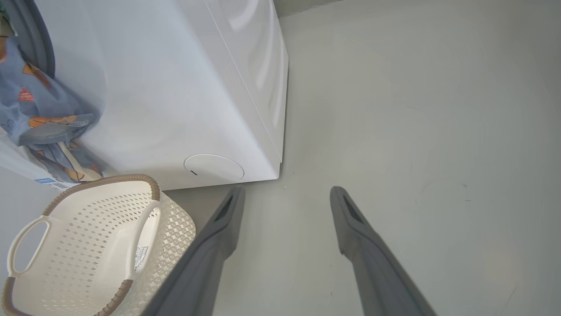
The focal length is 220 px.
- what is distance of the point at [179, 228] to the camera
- 35.5cm
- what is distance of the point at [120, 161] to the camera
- 37.4cm
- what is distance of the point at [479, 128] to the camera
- 36.1cm
